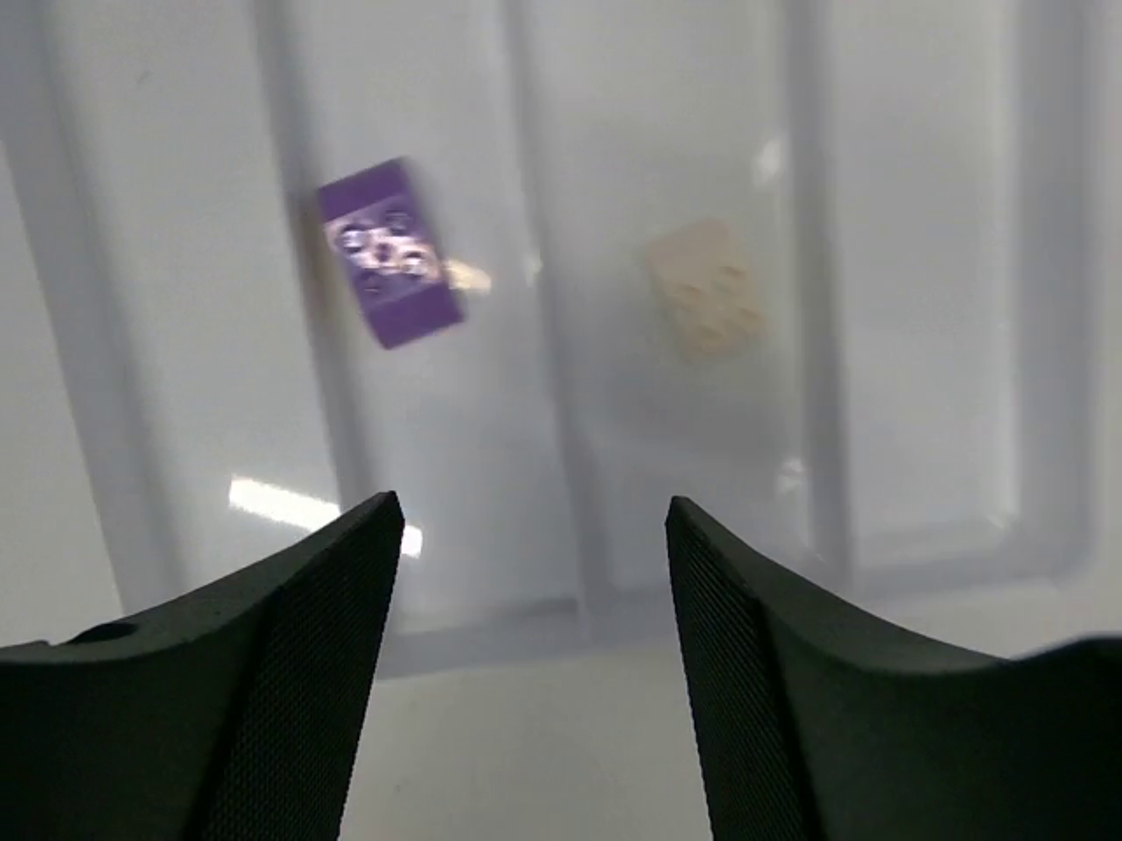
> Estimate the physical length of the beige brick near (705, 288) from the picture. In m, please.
0.050 m
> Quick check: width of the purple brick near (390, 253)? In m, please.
0.034 m
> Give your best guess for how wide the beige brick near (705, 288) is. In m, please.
0.034 m
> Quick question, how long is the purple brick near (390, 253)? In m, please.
0.060 m
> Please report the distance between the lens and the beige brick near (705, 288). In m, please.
0.244 m
